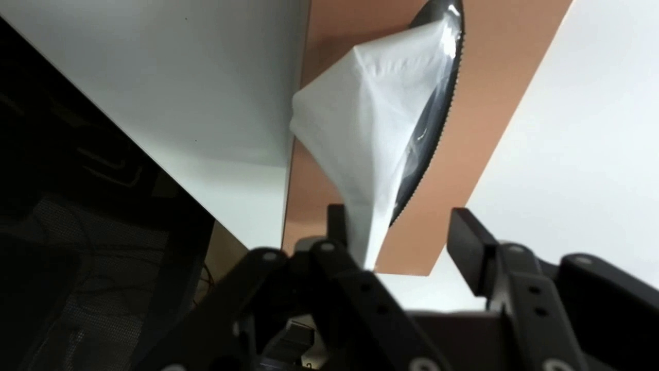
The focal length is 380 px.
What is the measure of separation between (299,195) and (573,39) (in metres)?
0.25

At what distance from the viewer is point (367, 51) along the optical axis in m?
0.16

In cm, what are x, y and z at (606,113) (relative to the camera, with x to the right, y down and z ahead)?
(24.9, -6.7, 34.3)

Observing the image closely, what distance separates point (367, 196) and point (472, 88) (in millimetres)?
82

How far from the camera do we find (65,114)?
46.3cm

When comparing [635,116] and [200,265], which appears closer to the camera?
[635,116]

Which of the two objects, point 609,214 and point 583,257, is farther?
point 609,214

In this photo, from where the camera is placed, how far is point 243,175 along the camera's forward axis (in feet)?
1.23

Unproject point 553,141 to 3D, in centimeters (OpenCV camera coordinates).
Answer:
(21.2, -4.4, 36.2)

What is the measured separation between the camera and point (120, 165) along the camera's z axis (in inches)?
19.23

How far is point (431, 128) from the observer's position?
20.2 cm

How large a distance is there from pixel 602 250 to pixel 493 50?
1.365 ft

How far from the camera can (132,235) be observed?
0.47 m

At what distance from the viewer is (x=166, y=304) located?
46.6 centimetres

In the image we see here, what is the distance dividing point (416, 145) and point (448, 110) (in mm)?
25

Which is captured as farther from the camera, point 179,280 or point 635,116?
point 179,280

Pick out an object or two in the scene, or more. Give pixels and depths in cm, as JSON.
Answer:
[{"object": "tissue", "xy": [368, 121], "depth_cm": 15.6}]

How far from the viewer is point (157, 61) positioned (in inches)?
11.70
